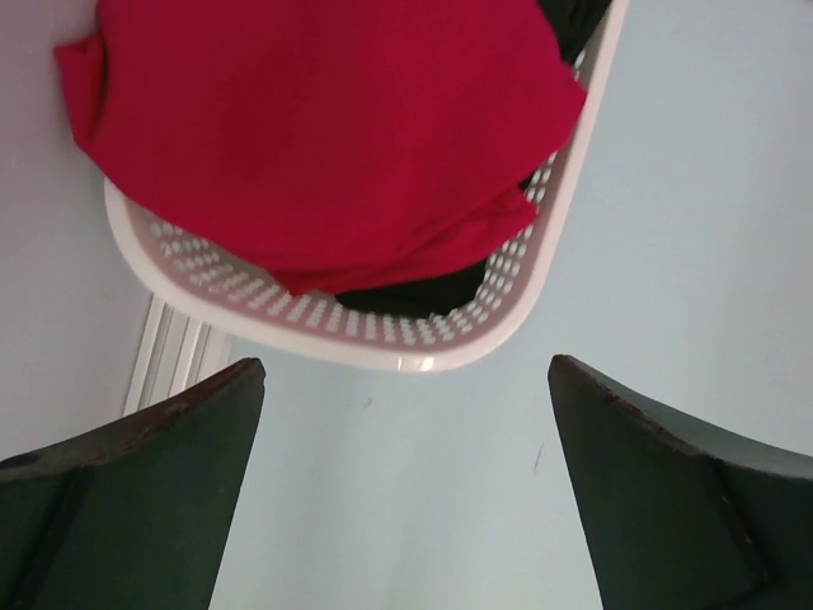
The red cloth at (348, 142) lies at roughly 25cm from the camera.
The horizontal offset in the image from the tool tip to the red cloth is 3cm to the left.
